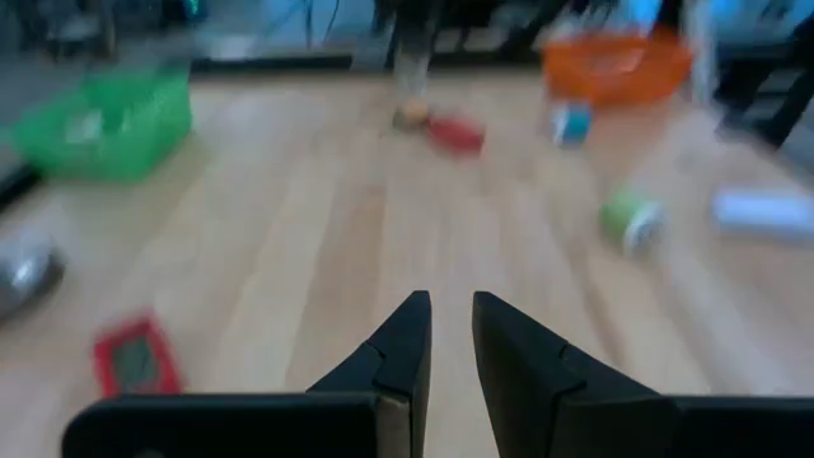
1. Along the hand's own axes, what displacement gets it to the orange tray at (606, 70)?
Right by 20.1 centimeters, up by 7.0 centimeters, forward by 38.3 centimeters.
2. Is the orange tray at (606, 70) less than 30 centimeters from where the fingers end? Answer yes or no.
No.
